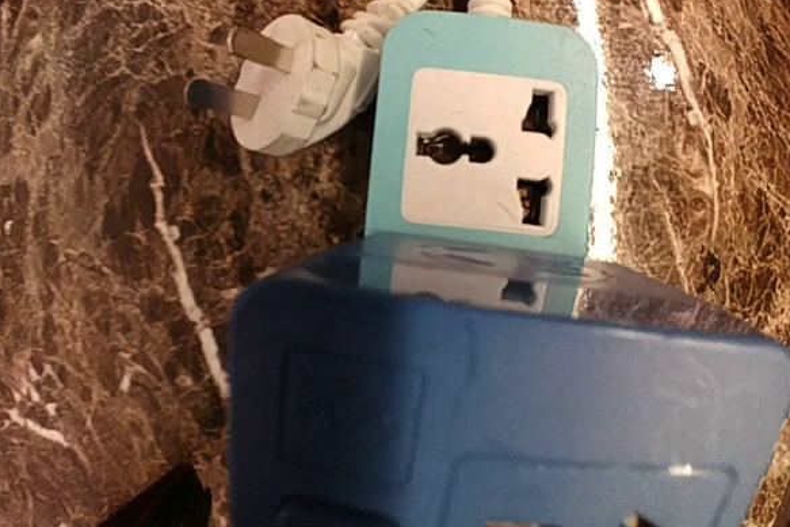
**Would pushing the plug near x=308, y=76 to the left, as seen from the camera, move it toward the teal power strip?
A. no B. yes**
A

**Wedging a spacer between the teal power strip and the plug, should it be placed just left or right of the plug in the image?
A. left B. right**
B

